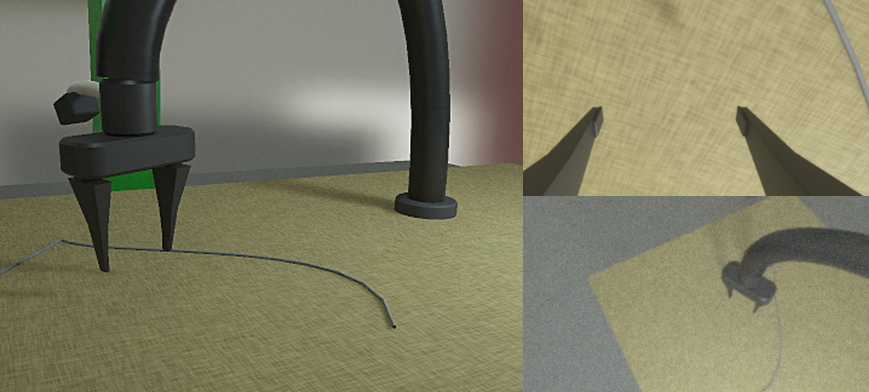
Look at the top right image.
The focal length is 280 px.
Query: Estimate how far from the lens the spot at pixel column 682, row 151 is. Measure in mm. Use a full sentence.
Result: In this image, the depth of the spot at pixel column 682, row 151 is roughly 187 millimeters.
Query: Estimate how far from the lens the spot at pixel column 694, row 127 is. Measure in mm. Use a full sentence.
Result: In this image, the depth of the spot at pixel column 694, row 127 is roughly 180 millimeters.
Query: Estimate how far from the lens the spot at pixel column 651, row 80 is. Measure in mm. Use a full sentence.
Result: In this image, the depth of the spot at pixel column 651, row 80 is roughly 161 millimeters.
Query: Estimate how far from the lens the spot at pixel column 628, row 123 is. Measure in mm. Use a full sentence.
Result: In this image, the depth of the spot at pixel column 628, row 123 is roughly 172 millimeters.
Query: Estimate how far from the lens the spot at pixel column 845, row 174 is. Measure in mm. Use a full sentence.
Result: In this image, the depth of the spot at pixel column 845, row 174 is roughly 216 millimeters.
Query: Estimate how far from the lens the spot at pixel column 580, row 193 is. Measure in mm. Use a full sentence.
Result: In this image, the depth of the spot at pixel column 580, row 193 is roughly 192 millimeters.
